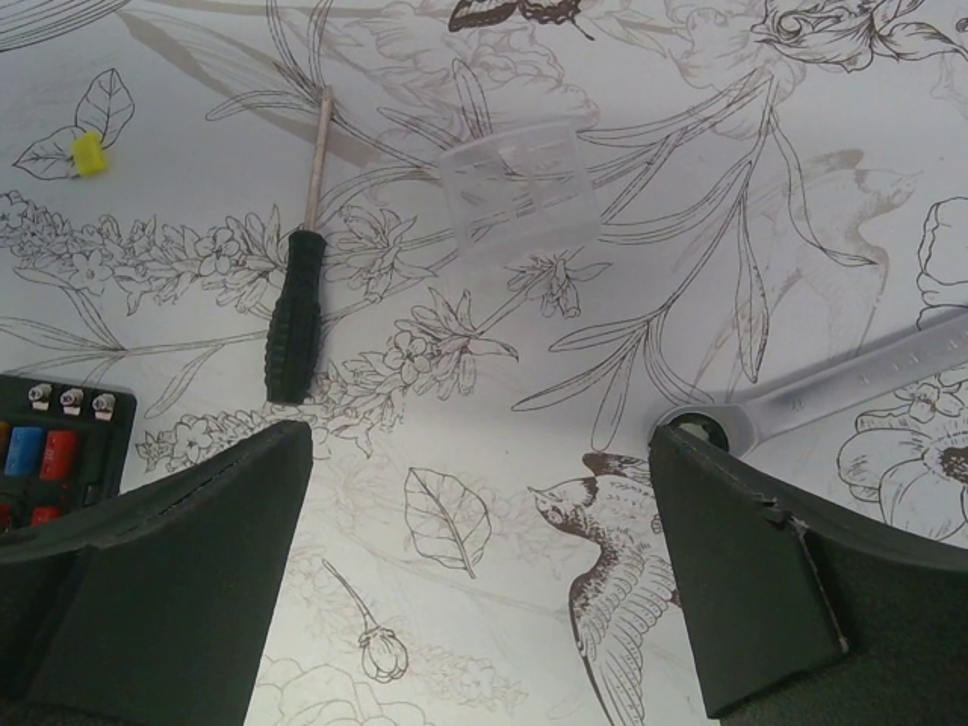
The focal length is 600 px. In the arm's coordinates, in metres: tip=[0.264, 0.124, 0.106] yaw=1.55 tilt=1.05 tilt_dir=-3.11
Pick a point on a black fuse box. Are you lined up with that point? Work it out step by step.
Black fuse box: at (65, 431)
Going straight down, the gripper lands at: (495, 450)
Gap right in the image ≈ -0.177 m
Gap up in the image ≈ 0.006 m
Image right, in the arm's axes = (cos(yaw), sin(yaw)) = (cos(1.55), sin(1.55)) = (0.021, 1.000)
Image up, in the arm's axes = (-sin(yaw), cos(yaw)) = (-1.000, 0.021)
Move = gap right × image right + gap up × image up = -0.177 × (0.021, 1.000) + 0.006 × (-1.000, 0.021) = (-0.010, -0.177) m
New position = tip + move = (0.264, 0.124) + (-0.010, -0.177) = (0.254, -0.053) m
Length of the move = √((-0.010)² + (-0.177)²) = 0.177 m
Lined up (within 0.02 m)? 0.177 ≥ 0.02, so no
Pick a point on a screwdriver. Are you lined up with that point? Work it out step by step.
Screwdriver: at (297, 316)
Going straight down, the gripper lands at: (495, 450)
Gap right in the image ≈ -0.081 m
Gap up in the image ≈ 0.053 m
Image right, in the arm's axes = (cos(yaw), sin(yaw)) = (cos(1.55), sin(1.55)) = (0.021, 1.000)
Image up, in the arm's axes = (-sin(yaw), cos(yaw)) = (-1.000, 0.021)
Move = gap right × image right + gap up × image up = -0.081 × (0.021, 1.000) + 0.053 × (-1.000, 0.021) = (-0.055, -0.080) m
New position = tip + move = (0.264, 0.124) + (-0.055, -0.080) = (0.209, 0.044) m
Length of the move = √((-0.055)² + (-0.080)²) = 0.097 m
Lined up (within 0.02 m)? 0.097 ≥ 0.02, so no
